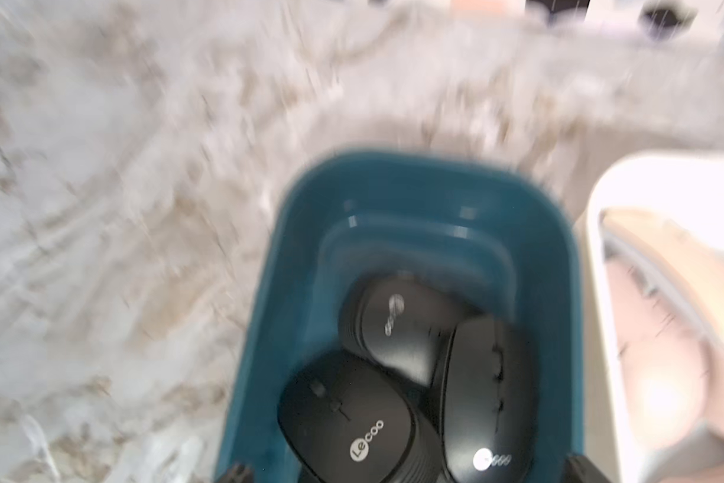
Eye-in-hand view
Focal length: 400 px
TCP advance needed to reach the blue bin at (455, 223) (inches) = 7.4
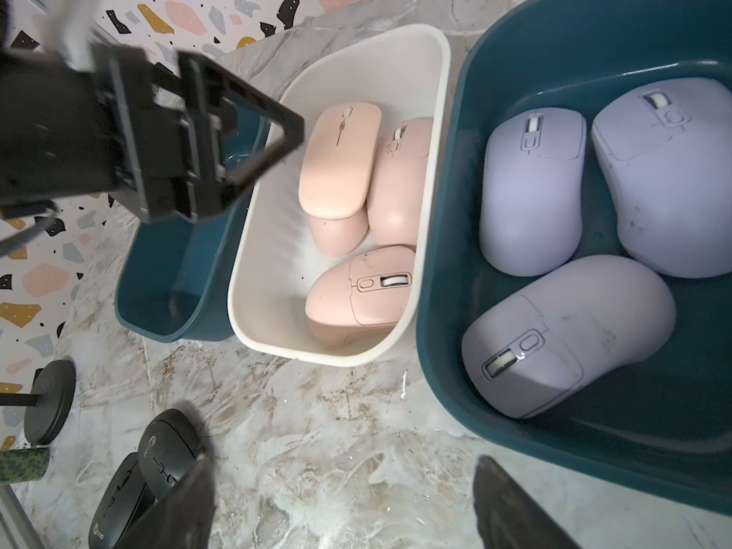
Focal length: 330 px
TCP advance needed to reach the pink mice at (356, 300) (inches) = 5.8
